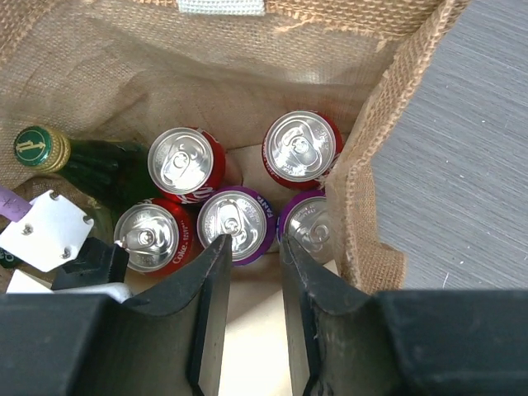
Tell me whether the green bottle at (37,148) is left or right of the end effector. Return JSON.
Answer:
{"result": "left"}
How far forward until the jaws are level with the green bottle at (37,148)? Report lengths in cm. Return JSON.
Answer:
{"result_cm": 6.6}
